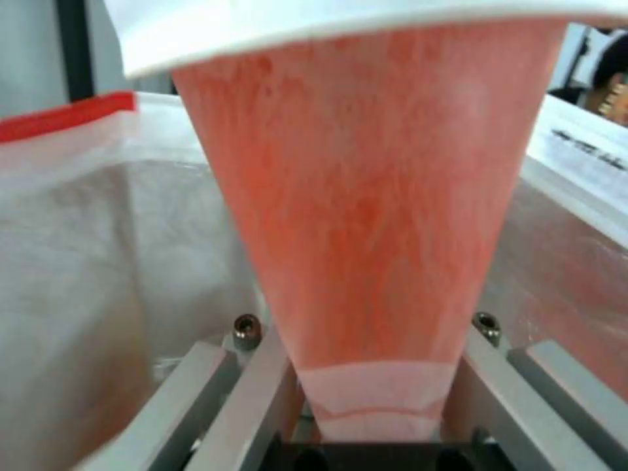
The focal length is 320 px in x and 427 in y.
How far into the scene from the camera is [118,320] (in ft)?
0.768

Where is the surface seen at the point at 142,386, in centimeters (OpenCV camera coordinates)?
(-14.8, 9.9, 26.9)

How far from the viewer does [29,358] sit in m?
0.193

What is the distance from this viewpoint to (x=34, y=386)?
0.200m

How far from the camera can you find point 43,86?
2.209 ft

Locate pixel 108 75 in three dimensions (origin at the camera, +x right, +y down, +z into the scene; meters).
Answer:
(-0.497, -0.283, 0.759)

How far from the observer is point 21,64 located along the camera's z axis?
2.060 feet

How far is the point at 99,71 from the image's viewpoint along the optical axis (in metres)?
0.724

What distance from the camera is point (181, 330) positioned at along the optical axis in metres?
0.263

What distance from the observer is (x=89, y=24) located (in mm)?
669

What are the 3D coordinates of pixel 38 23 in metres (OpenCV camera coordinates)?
(-0.568, -0.321, 0.646)

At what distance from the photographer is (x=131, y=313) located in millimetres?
239
